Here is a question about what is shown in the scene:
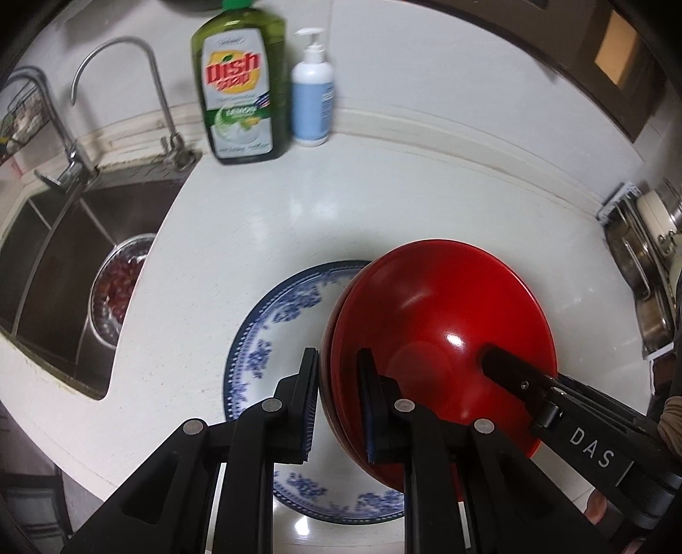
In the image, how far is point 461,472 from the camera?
0.059 metres

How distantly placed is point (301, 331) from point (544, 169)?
0.531 m

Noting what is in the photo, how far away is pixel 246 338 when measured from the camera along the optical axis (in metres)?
0.182

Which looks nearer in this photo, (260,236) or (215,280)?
(215,280)

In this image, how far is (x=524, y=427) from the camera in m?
0.095

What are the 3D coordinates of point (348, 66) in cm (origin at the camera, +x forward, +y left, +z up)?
(27.0, -1.4, 31.5)

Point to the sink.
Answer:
(64, 272)

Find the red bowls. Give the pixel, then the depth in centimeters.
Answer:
(439, 336), 15.3 centimeters

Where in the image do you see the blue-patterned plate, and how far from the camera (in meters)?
(277, 341), 0.191 meters

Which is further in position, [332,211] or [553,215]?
[553,215]

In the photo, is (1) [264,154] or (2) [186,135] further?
(2) [186,135]

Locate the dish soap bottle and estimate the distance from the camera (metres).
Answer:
[237,85], 0.204 metres

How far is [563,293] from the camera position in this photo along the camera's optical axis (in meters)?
0.275

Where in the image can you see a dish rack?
[640, 272]

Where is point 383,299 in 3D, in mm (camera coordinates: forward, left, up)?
(134, -23, -5)

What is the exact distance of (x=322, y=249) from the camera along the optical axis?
10.24 inches

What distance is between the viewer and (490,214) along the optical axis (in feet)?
1.049

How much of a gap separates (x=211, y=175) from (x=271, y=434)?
33.9cm

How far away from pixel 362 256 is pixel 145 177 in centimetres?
37.7

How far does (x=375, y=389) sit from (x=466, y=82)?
423mm

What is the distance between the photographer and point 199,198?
0.279m

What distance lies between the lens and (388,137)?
363 mm
